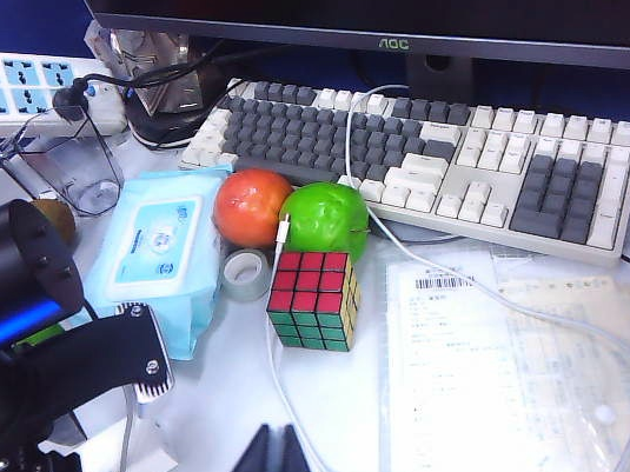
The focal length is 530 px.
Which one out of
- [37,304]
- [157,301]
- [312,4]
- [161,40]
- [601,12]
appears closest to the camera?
[37,304]

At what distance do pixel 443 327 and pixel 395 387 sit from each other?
0.203ft

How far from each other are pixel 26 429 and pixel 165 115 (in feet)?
1.46

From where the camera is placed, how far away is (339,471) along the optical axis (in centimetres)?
37.9

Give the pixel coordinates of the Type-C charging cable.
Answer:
(284, 397)

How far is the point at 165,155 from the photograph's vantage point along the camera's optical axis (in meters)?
0.66

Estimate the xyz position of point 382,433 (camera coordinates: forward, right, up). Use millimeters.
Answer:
(387, 48, -141)

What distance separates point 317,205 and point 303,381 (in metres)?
0.14

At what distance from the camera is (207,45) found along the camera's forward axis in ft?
1.97

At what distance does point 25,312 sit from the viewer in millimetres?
254

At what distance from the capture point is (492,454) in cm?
35.3

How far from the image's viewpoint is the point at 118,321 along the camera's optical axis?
33.1cm

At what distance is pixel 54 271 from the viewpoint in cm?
27.0

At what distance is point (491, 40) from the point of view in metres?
0.36

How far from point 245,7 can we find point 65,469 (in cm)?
35.3

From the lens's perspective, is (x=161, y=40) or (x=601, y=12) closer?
(x=601, y=12)

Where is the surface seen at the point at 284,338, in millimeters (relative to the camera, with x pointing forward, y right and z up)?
(438, -25, -83)

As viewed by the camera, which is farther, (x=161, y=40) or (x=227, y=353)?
(x=161, y=40)
